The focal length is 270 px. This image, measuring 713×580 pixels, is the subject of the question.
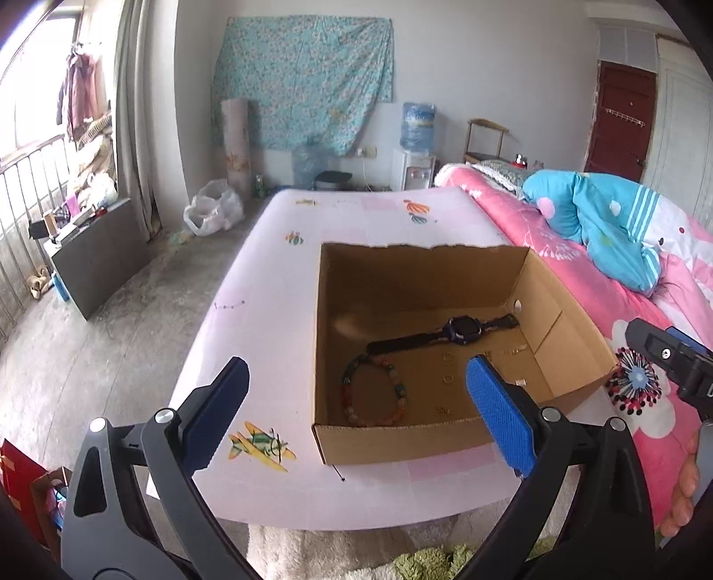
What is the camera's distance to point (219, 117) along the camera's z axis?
155.2cm

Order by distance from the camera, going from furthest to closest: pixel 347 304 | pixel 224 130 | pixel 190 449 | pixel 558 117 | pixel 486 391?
pixel 558 117 → pixel 224 130 → pixel 347 304 → pixel 486 391 → pixel 190 449

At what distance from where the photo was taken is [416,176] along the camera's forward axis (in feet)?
6.301

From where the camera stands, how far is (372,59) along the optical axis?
1489 millimetres

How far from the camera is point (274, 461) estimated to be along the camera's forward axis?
0.218 m

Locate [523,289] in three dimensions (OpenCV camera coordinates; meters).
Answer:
(0.248, 0.009, 0.360)

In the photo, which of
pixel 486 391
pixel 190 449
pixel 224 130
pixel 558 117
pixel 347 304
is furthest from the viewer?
pixel 558 117

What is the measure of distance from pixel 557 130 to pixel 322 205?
8.780 feet

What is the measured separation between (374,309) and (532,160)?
2.623 m

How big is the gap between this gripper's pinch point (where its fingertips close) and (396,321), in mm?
250

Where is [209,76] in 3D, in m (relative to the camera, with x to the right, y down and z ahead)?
(-1.083, -1.503, 1.329)

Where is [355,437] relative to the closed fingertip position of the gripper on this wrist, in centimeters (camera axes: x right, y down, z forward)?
(-0.2, 6.7, 3.2)

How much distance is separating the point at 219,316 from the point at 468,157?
217.0cm

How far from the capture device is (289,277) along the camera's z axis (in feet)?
1.444

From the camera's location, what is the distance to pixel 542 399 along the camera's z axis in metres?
0.268

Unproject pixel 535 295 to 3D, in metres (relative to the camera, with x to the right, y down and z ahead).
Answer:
(0.250, 0.016, 0.329)

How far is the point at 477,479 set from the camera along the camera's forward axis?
0.205 meters

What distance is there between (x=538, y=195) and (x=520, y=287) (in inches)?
16.17

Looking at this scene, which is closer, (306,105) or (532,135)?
(306,105)

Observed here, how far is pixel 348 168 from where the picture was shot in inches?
79.61

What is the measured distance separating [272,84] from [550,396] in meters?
2.198

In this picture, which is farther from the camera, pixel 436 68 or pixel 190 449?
pixel 436 68

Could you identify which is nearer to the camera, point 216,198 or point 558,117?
point 216,198

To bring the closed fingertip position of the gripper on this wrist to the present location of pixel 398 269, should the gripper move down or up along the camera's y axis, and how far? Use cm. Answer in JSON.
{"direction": "up", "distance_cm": 5.3}

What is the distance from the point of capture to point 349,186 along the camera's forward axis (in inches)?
68.57

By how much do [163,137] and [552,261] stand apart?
190.6cm

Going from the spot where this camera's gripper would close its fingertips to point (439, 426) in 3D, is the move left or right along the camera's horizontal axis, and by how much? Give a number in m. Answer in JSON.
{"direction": "right", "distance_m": 0.055}
